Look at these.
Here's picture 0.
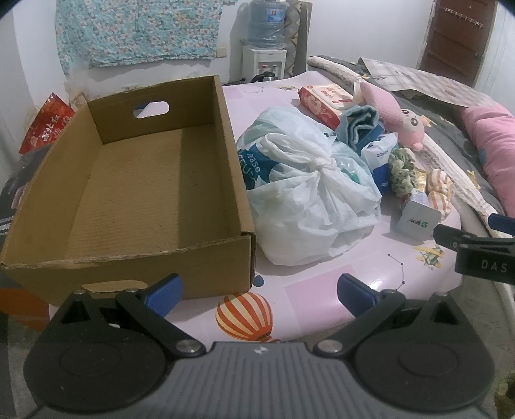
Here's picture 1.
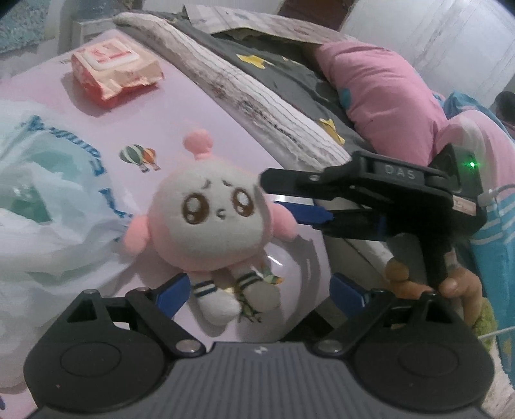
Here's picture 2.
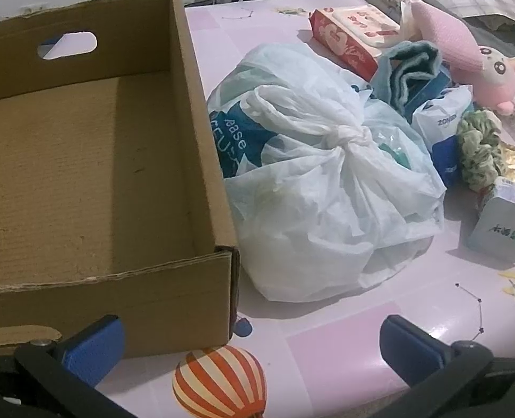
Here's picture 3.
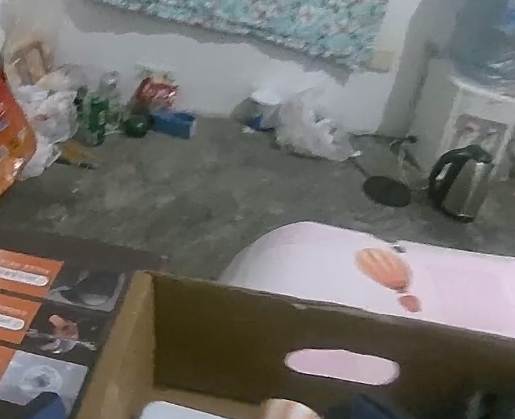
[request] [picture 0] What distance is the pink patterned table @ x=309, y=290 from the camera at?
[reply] Approximately 274mm.
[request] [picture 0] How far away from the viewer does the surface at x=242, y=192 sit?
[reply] Roughly 205mm from the viewpoint.
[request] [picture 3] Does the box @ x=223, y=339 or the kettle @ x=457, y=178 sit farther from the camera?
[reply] The kettle is more distant.
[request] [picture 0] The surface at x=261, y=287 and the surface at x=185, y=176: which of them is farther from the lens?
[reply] The more distant is the surface at x=185, y=176.
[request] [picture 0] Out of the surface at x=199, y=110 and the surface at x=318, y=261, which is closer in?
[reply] The surface at x=318, y=261, it seems.
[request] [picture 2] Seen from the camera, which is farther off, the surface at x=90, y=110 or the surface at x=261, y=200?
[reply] The surface at x=90, y=110 sits farther back.
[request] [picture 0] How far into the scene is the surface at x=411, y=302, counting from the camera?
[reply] Close to 79mm.
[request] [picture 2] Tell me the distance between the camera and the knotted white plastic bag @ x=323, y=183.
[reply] It's 268mm away.
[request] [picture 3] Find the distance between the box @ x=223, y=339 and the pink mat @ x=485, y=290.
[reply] It's about 345mm.
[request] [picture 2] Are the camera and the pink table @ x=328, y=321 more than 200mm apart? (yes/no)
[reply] Yes.
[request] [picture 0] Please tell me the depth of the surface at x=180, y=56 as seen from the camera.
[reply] About 1442mm.
